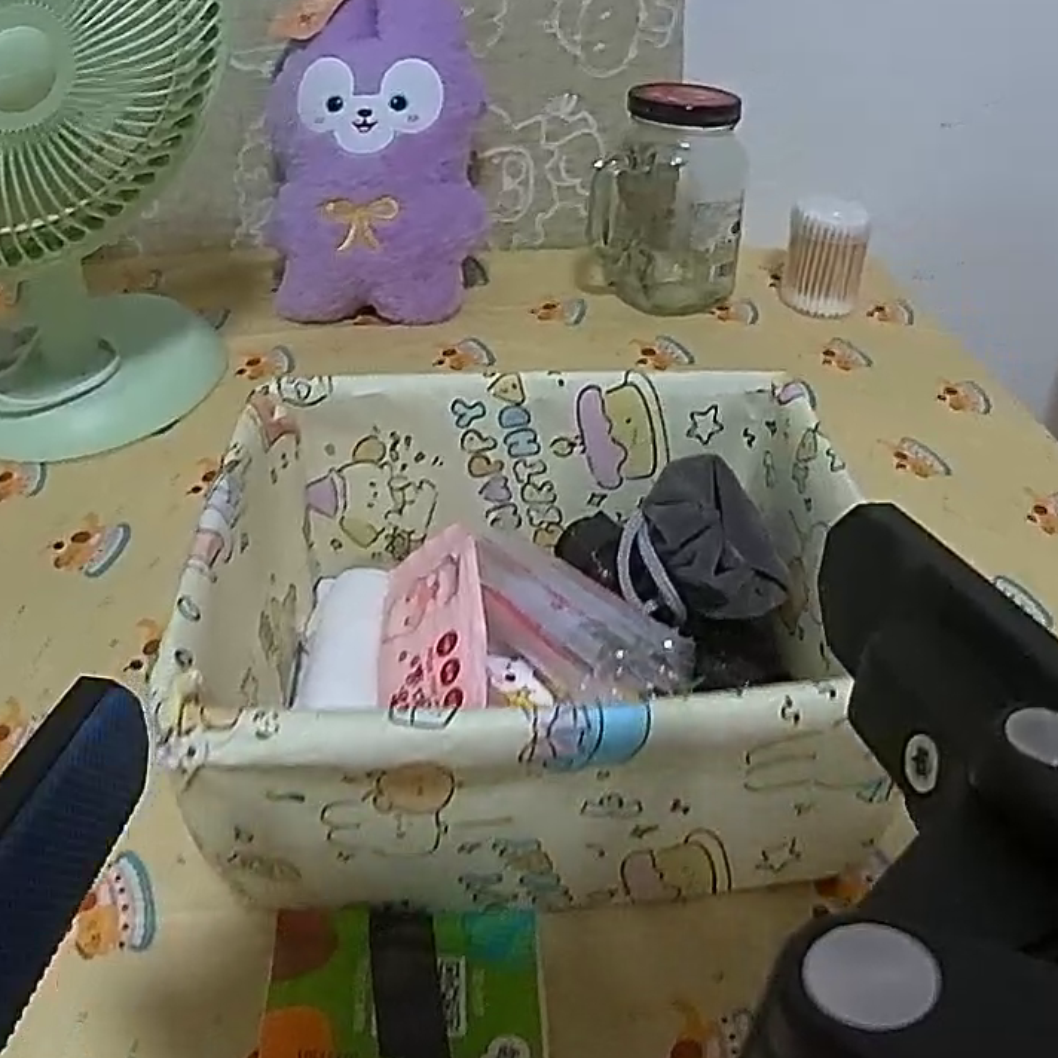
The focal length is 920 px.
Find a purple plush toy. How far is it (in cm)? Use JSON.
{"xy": [373, 113], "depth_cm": 52.5}
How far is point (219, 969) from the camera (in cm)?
22.4
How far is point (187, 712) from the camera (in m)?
0.188
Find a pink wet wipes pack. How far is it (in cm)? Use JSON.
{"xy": [431, 644], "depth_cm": 27.2}
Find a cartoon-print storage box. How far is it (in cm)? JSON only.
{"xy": [571, 804], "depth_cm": 20.9}
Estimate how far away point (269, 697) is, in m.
0.259
